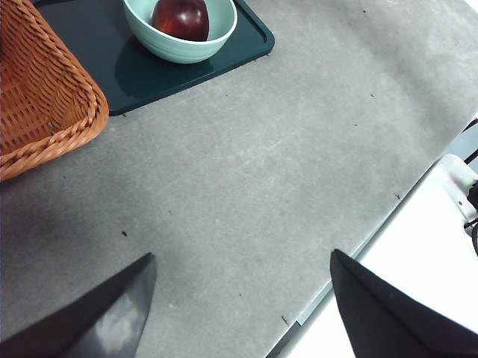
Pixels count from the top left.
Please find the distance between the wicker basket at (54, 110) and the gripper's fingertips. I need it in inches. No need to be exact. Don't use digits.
Ten inches.
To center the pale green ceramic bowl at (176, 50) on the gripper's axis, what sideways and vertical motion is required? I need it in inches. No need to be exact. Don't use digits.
Left: three inches and up: three inches.
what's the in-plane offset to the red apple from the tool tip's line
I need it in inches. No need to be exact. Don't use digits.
Left: two inches and up: four inches.
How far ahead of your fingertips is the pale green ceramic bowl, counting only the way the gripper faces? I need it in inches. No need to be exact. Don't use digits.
Ten inches.
